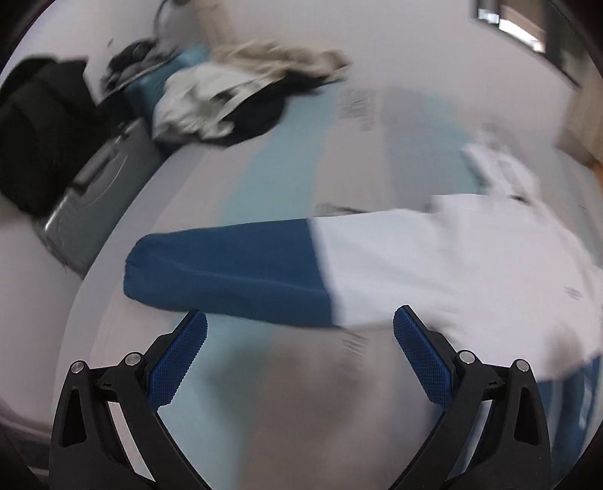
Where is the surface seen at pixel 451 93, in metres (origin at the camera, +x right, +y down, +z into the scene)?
(0.584, -0.604, 0.603)

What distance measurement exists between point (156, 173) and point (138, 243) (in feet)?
1.06

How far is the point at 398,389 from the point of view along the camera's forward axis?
0.23m

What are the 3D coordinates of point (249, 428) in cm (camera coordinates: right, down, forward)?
(-6.1, 21.6, 21.6)

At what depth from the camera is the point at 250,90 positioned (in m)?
0.54

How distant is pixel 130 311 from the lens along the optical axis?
0.31 m

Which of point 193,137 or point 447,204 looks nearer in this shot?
point 447,204

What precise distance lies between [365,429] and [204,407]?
201mm

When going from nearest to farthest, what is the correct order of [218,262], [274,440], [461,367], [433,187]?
[461,367] < [274,440] < [218,262] < [433,187]

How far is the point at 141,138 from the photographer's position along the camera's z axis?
50.6 centimetres

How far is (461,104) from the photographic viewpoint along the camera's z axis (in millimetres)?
621

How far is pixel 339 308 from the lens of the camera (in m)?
0.28

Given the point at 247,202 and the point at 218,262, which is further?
the point at 247,202

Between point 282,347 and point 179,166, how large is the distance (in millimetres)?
537

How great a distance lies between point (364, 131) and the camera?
22.41 inches

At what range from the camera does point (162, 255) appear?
0.32 metres

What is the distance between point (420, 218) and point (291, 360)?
0.980 feet
